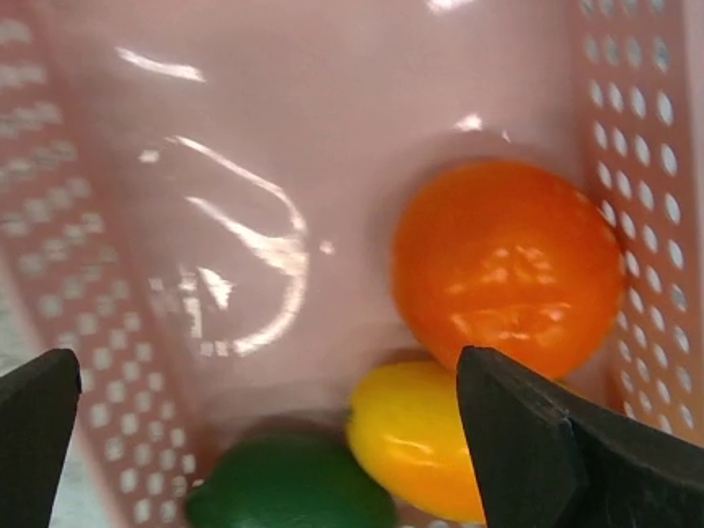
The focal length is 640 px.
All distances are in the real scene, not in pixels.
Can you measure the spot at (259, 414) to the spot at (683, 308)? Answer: They're about 18.3 centimeters apart.
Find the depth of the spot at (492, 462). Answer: 12.7 centimeters from the camera.
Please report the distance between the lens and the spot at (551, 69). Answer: About 24.7 centimeters from the camera.
